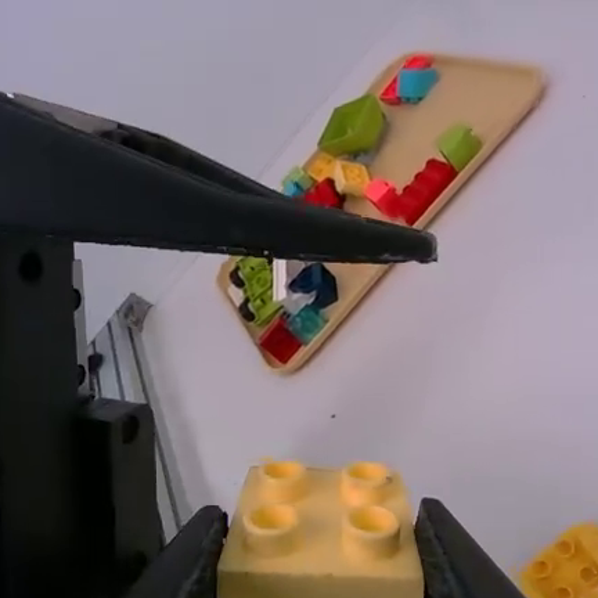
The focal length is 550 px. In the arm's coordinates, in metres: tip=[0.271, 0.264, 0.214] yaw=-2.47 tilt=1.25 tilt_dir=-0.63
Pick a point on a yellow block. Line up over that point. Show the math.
Yellow block: at (320, 550)
Where the gripper would land: (322, 533)
Gap right in the picture ≈ 0.004 m
Gap up in the picture ≈ -0.005 m
Picture right, in the arm's axes = (cos(yaw), sin(yaw)) = (cos(-2.47), sin(-2.47)) = (-0.783, -0.622)
Picture up, in the arm's axes = (-sin(yaw), cos(yaw)) = (0.622, -0.783)
Move = gap right × picture right + gap up × picture up = 0.004 × (-0.783, -0.622) + (-0.005) × (0.622, -0.783) = (-0.006, 0.001) m
Goal = tip + move = (0.271, 0.264) + (-0.006, 0.001) = (0.265, 0.265) m
Distance to move = √((-0.006)² + 0.001²) = 0.006 m
Lined up already (within 0.02 m)? 0.006 < 0.02, so yes
